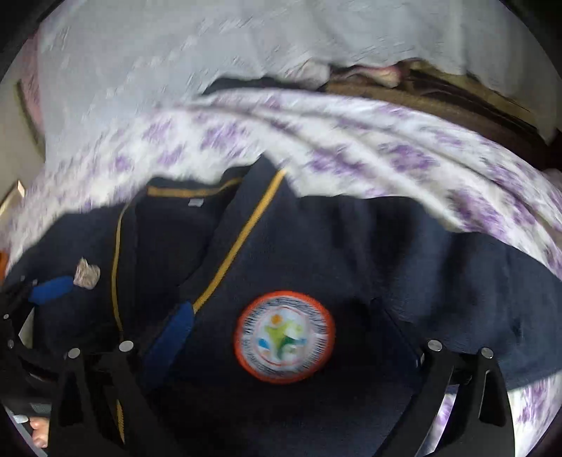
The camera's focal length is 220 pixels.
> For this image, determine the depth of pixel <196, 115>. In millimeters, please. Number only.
311
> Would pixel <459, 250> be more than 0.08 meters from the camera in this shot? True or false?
true
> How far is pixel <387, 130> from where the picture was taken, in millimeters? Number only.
192
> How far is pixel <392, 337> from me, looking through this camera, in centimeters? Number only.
8.0
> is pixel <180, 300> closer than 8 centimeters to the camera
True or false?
false
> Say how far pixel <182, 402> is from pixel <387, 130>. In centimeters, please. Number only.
28.6
